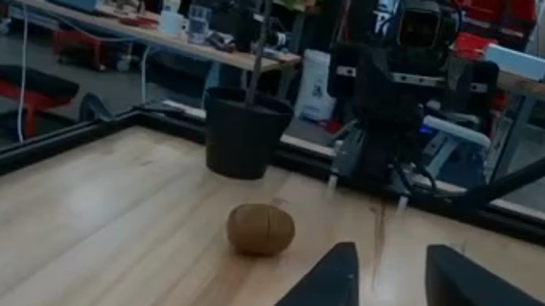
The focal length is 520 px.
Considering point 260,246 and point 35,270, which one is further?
point 260,246

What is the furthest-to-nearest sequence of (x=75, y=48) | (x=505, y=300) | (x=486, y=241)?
1. (x=75, y=48)
2. (x=486, y=241)
3. (x=505, y=300)

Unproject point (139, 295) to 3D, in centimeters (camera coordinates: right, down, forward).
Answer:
(-10.0, 11.0, 40.8)

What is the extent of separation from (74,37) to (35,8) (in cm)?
247.0

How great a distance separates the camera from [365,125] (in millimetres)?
732

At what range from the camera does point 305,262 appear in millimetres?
510

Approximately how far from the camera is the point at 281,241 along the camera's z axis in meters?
0.504

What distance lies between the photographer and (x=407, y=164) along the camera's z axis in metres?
0.755

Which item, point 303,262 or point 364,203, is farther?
point 364,203

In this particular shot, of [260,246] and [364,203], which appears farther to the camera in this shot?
[364,203]

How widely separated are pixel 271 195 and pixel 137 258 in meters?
0.238

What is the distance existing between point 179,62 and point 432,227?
9.778 feet

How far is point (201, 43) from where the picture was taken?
2.308m

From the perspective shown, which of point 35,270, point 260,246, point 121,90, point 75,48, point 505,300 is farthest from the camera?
point 75,48

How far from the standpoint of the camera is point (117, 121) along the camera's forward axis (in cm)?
76.5

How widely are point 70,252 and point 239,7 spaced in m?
2.339

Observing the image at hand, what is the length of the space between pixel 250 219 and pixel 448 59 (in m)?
0.283

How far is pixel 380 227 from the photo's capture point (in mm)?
641

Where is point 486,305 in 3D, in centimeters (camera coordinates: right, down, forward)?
(3.2, 2.2, 7.1)

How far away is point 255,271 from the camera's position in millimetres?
475

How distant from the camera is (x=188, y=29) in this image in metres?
2.390

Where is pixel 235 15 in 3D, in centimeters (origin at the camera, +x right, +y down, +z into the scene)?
(-17.1, -67.2, 262.6)

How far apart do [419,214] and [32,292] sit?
0.508m
